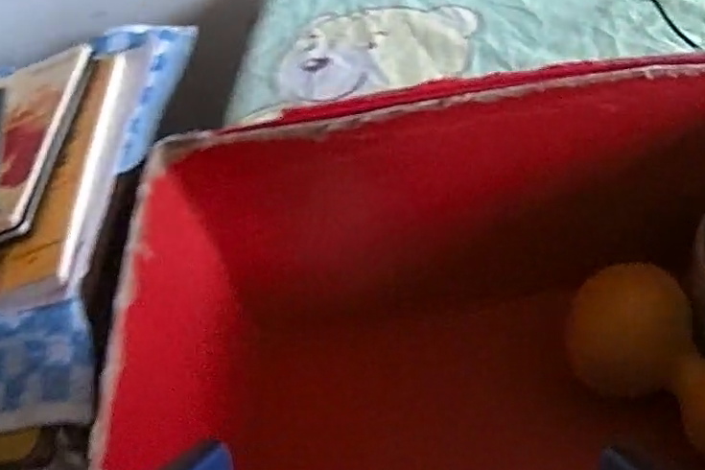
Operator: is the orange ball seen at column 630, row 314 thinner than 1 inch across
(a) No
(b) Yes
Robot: (a)
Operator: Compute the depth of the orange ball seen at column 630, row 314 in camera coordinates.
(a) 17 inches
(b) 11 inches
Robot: (b)
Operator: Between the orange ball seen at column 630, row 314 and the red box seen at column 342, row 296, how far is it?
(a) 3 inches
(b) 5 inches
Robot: (b)
